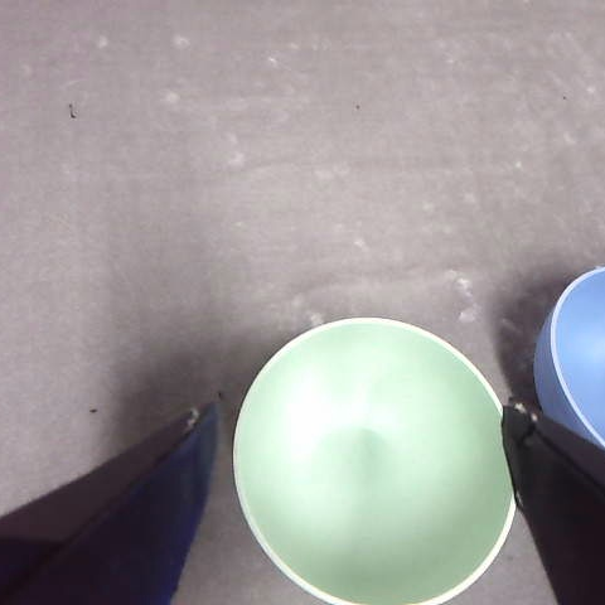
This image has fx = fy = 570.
Q: How deep is the green bowl @ (371, 460) relative to the fingertips, in the gripper's pointing direction? (Unit: cm) Digits only.
A: 18.8
Q: I'm trying to aim at the green bowl @ (371, 460) — tell me the sideways and up/down shift. (Unit: cm) Digits only. Use signs: + is right and down.
A: (+0.6, +14.7)
